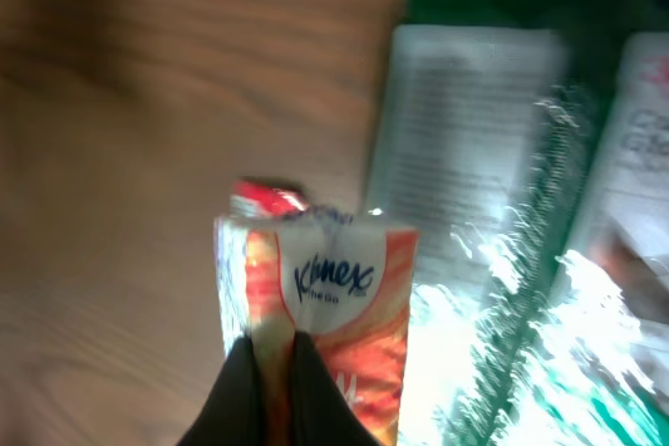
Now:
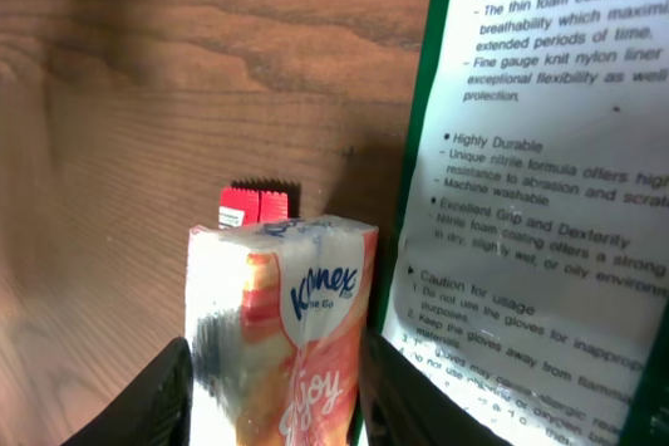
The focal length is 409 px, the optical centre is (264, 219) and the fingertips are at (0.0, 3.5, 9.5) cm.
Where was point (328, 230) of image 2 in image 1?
[343, 221]
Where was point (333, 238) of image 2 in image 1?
[343, 228]
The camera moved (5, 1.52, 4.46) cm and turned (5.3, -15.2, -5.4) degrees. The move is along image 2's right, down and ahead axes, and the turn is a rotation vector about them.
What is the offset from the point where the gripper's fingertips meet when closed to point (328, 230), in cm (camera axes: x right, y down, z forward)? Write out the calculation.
Match in image 1: (343, 221)
Lens distortion: small
Without the rotation = (343, 221) rotated by (-5.3, 15.2, 5.4) degrees = (463, 275)
Shift in x = 463 - 328 = 135 px
Pixels from centre = 463 - 264 = 199 px
Depth = (focal length * move right - pixels from centre * move ahead) / shift = (409 * 5 - 199 * 4.46) / 135 = (2045 - 887.54) / 135 = 1157.46 / 135 = 8.6 cm
Right of the camera = (x - centre x) * depth / focal length = (328 - 264) * 8.6 / 409 = 1.3 cm
Down from the camera = (y - centre y) * depth / focal length = (230 - 219) * 8.6 / 409 = 0.2 cm
Offset = (right, down, depth) - fingertips = (1.3, 0.2, 8.6) - (0.0, 3.5, 9.5) = (1.3, -3.3, -0.9) cm
Would closing now pinch that exact spot? no
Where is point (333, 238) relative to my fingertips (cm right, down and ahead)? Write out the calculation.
Match in image 1: (343, 228)
Lens distortion: small
Without the rotation = (343, 228) rotated by (-5.3, 15.2, 5.4) degrees = (462, 283)
Shift in x = 462 - 333 = 129 px
Pixels from centre = 462 - 264 = 198 px
Depth = (focal length * move right - pixels from centre * move ahead) / shift = (409 * 5 - 198 * 4.46) / 129 = (2045 - 883.08) / 129 = 1161.92 / 129 = 9.0 cm
Right of the camera = (x - centre x) * depth / focal length = (333 - 264) * 9.0 / 409 = 1.5 cm
Down from the camera = (y - centre y) * depth / focal length = (238 - 219) * 9.0 / 409 = 0.4 cm
Offset = (right, down, depth) - fingertips = (1.5, 0.4, 9.0) - (0.0, 3.5, 9.5) = (1.5, -3.1, -0.5) cm
Would closing now pinch that exact spot? no
